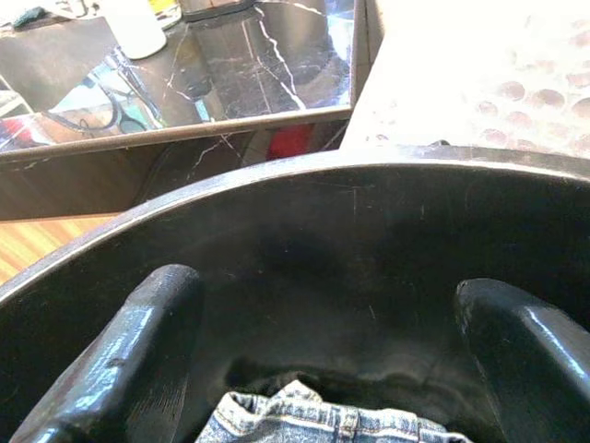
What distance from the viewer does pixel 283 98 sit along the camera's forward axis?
31.7cm

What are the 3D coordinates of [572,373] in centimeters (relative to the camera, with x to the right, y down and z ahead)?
(4.6, 2.5, 6.2)

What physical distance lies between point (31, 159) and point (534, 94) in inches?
18.69

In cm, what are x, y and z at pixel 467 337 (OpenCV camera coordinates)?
(4.4, 3.0, 9.7)

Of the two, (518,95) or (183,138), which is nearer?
(518,95)

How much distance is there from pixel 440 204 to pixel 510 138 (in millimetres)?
31

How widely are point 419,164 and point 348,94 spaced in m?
0.177

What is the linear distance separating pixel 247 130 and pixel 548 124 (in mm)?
242

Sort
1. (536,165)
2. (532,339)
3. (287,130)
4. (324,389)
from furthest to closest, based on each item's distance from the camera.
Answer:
(287,130), (324,389), (536,165), (532,339)

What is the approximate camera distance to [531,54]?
12.3cm

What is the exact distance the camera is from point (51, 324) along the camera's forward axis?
13.8 cm

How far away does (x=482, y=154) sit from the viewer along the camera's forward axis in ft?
0.384

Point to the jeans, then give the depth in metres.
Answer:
(313, 420), 0.213 metres

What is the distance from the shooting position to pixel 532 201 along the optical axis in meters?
0.113

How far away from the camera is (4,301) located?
0.120 m

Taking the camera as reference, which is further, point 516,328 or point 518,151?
point 518,151

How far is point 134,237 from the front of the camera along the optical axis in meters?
0.139

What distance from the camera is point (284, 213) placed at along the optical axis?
150mm
